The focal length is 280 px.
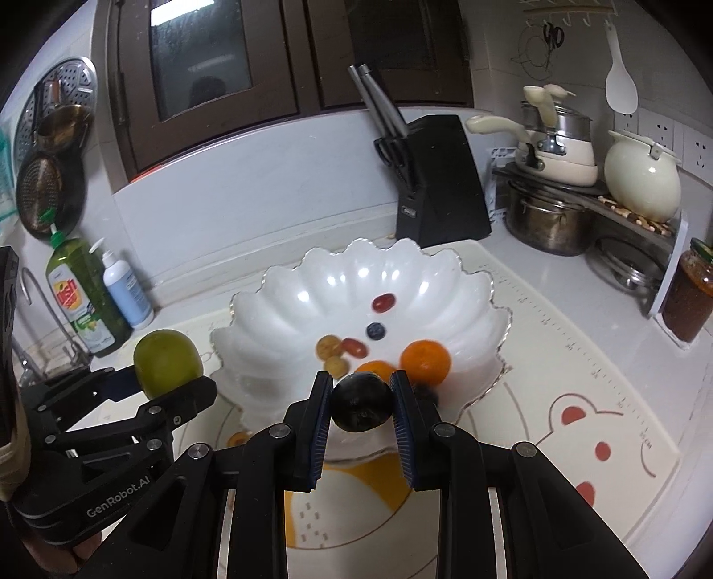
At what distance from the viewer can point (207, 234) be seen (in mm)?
427

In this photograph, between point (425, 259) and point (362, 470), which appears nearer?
point (362, 470)

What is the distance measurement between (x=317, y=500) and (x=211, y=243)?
1.453ft

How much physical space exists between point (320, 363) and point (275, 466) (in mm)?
228

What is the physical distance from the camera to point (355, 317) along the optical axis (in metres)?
0.34

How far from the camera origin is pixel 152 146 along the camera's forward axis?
1.123 feet

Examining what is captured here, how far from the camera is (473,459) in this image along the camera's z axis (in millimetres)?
60

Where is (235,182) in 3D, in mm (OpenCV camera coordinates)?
(-211, -209, 396)

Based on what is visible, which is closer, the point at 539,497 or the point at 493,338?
the point at 539,497

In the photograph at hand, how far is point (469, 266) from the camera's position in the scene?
40.6cm

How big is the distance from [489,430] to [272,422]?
18.5 centimetres

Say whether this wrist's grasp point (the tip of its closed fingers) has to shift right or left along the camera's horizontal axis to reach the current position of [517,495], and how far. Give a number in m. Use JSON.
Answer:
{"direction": "right", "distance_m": 0.039}

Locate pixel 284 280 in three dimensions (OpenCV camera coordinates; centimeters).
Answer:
(-9.7, -3.3, 34.1)

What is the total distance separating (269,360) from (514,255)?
42.5 centimetres

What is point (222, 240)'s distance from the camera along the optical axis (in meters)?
0.44

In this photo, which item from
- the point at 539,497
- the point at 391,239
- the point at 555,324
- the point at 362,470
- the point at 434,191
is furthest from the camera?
the point at 391,239

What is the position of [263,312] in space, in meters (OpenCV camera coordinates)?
(-0.116, 0.008, 0.316)

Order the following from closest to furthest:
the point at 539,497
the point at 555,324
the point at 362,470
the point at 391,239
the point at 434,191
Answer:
the point at 539,497, the point at 362,470, the point at 555,324, the point at 434,191, the point at 391,239

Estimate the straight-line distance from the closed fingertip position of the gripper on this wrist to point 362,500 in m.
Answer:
0.12

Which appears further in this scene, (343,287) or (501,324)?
(343,287)

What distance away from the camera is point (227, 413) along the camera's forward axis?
254 mm

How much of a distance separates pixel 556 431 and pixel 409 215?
14.96 inches

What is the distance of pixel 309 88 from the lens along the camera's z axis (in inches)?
15.25

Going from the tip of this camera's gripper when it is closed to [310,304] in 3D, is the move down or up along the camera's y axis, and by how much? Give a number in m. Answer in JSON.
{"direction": "up", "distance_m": 0.039}

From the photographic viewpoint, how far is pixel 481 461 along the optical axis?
5.9 centimetres

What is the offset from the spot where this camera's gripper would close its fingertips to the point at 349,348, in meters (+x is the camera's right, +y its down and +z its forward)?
(-0.012, 0.006, 0.149)

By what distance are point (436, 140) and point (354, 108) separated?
20.7 cm
